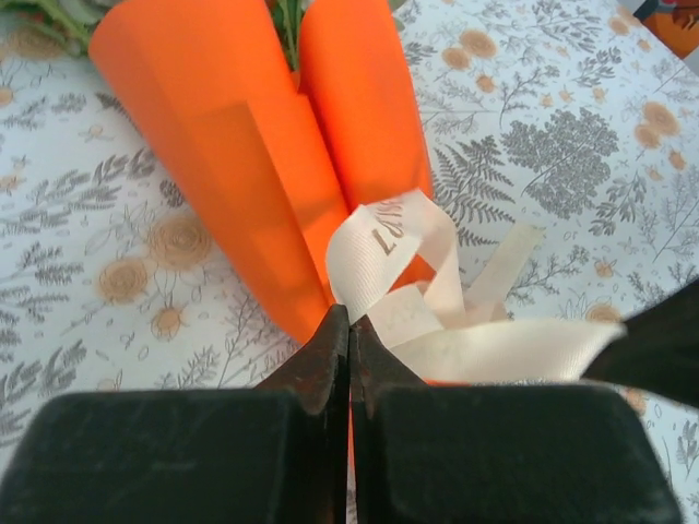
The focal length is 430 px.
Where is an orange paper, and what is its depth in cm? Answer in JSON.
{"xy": [273, 153], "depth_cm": 20.1}
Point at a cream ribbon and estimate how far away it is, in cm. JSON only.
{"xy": [452, 333], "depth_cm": 17.7}
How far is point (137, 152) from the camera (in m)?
0.298
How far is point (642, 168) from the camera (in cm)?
42.3
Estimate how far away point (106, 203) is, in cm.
27.9
